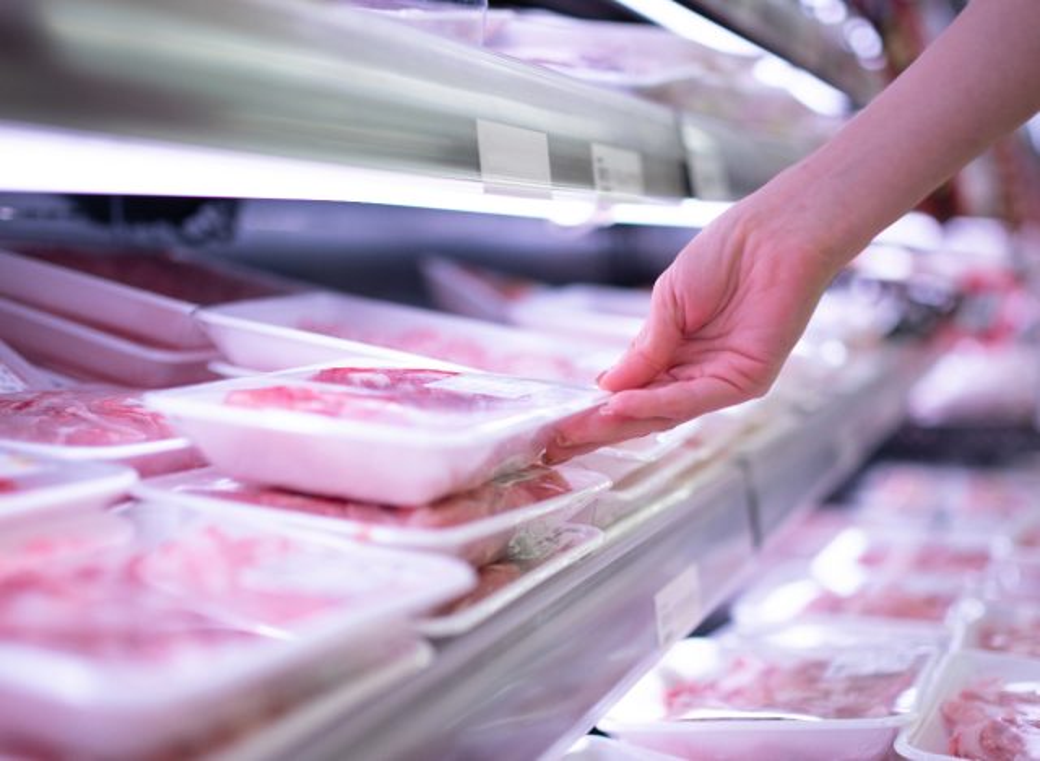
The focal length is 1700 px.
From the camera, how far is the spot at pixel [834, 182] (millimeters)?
about 902 millimetres
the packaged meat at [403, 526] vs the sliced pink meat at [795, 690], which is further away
the sliced pink meat
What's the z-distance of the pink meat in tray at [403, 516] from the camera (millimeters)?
about 725 millimetres
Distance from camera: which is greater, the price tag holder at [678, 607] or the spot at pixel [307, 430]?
the price tag holder at [678, 607]
